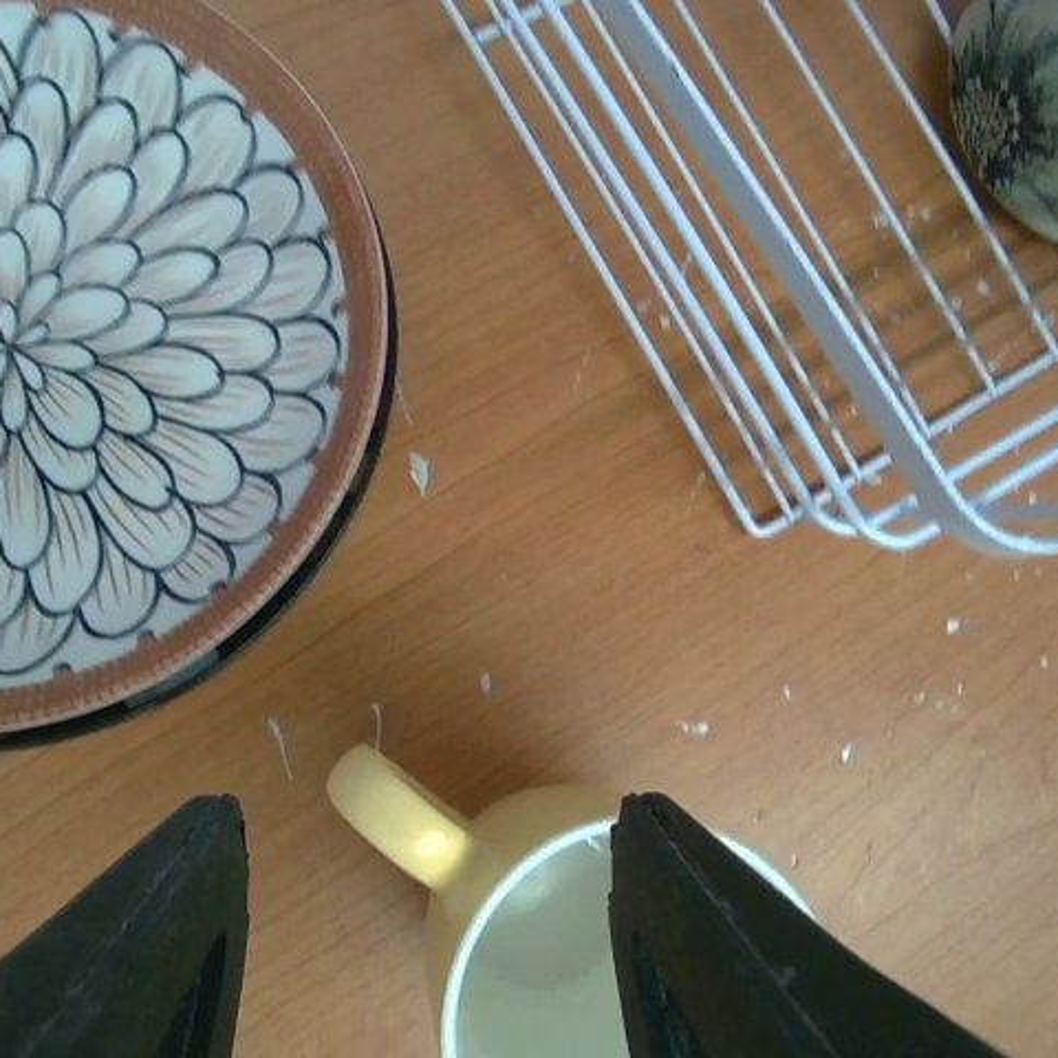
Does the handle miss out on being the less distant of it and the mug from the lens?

No.

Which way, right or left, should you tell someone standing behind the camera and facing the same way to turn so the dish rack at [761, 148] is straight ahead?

Right.

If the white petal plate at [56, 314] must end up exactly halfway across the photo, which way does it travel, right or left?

Right.

